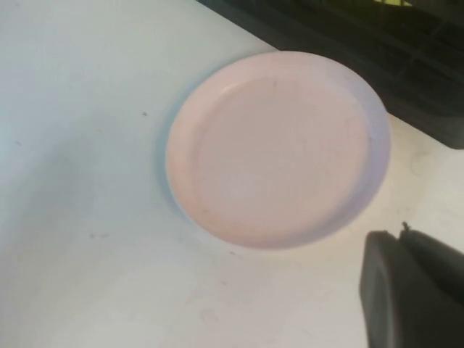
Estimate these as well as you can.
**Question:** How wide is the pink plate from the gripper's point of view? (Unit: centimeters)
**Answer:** ~19.1cm

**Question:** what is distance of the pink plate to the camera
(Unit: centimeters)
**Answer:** ~39.3cm

